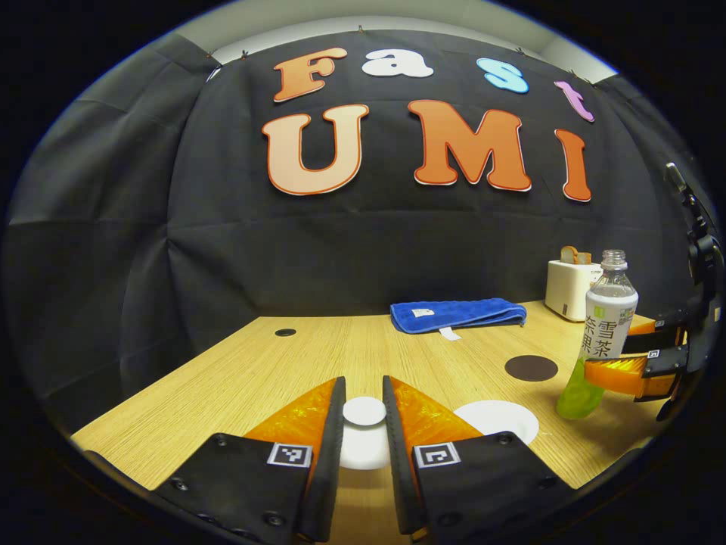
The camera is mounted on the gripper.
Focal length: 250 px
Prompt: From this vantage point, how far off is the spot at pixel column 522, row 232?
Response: Approx. 612 mm.

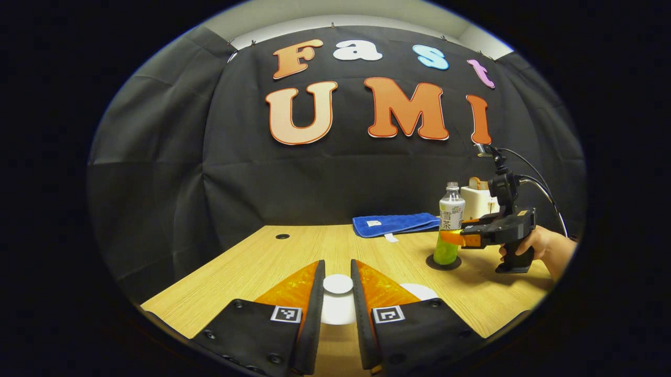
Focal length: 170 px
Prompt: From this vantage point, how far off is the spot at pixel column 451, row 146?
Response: Approx. 591 mm.

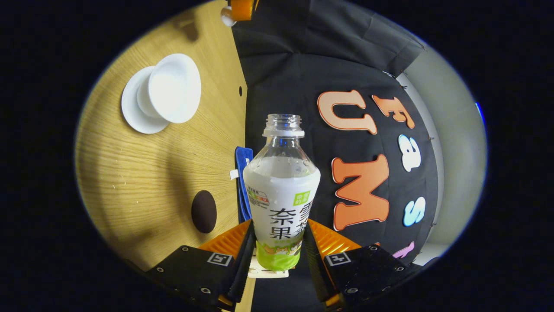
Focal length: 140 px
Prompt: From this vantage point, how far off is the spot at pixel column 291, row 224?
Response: Approx. 95 mm.

